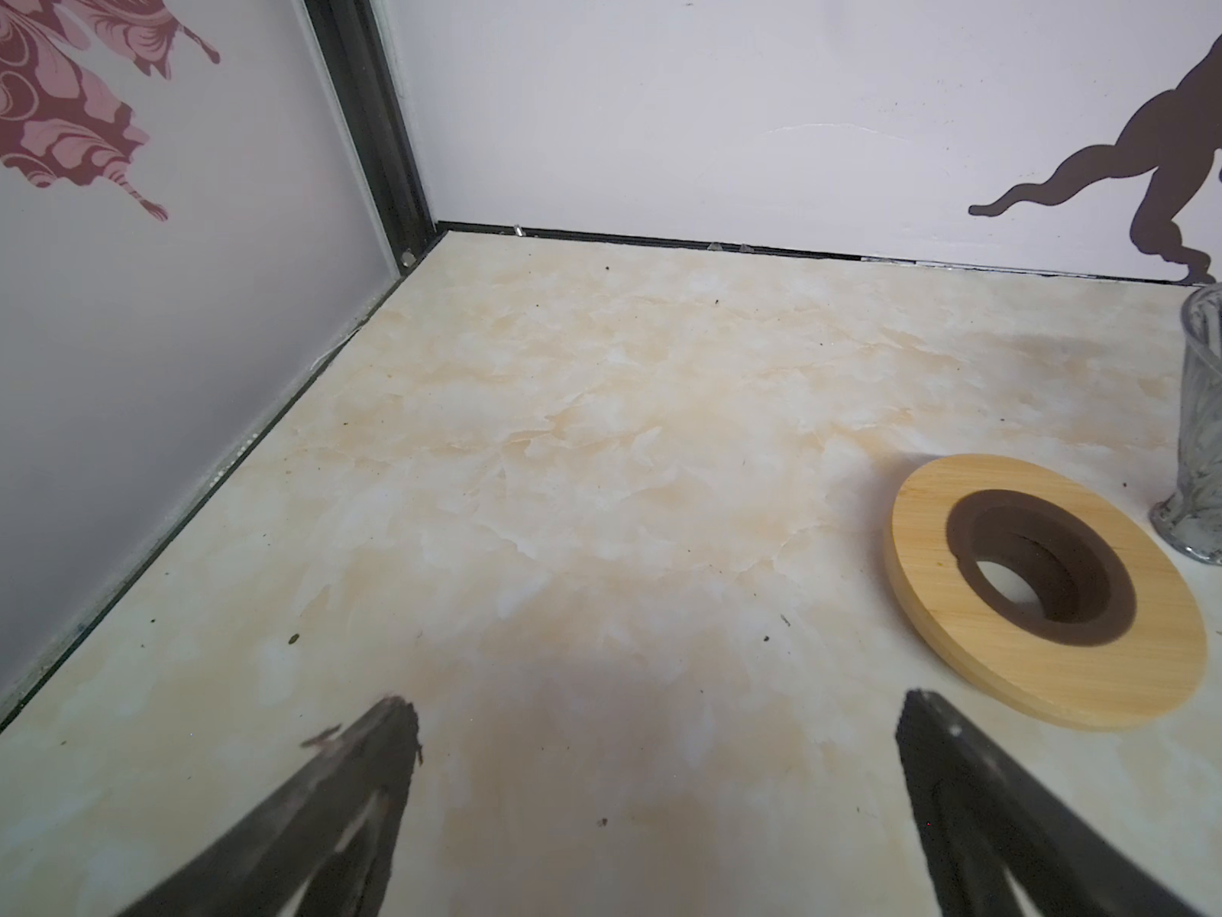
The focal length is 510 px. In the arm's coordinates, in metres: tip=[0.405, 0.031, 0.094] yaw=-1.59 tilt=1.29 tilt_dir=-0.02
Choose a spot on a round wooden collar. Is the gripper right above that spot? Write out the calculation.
Round wooden collar: at (1105, 663)
Where the gripper would land: (648, 842)
Offset right in the picture ≈ 0.145 m
Offset up in the picture ≈ 0.038 m
Picture right, in the arm's axes = (cos(yaw), sin(yaw)) = (cos(-1.59), sin(-1.59)) = (-0.019, -1.000)
Picture up, in the arm's axes = (-sin(yaw), cos(yaw)) = (1.000, -0.019)
Move = offset right · picture right + offset up · picture up = 0.145 · (-0.019, -1.000) + 0.038 · (1.000, -0.019) = (0.035, -0.146) m
Goal = tip + move = (0.405, 0.031) + (0.035, -0.146) = (0.440, -0.115) m
Distance to move = √(0.035² + (-0.146)²) = 0.150 m
Lined up (within 0.02 m)? 0.150 ≥ 0.02, so no
